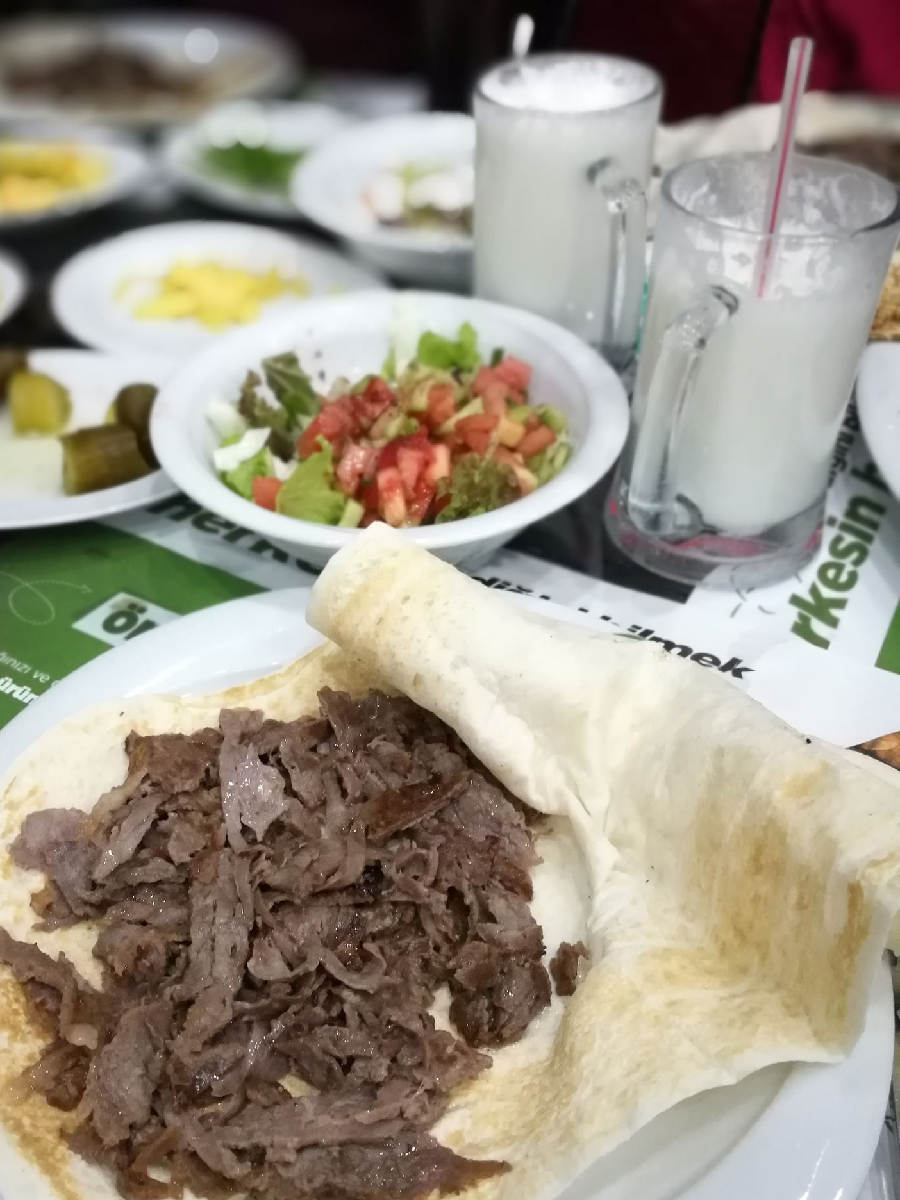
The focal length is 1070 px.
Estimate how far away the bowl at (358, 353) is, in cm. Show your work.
Opposite edges: (150, 428), (629, 419)
Real span ≈ 21.0 cm
Apparent span = √((629 − 150)² + (428 − 419)²) = 479 px
Distance from the camera = focal length × real span / apparent span = 1070 × 21.0 / 479 = 46.9 cm
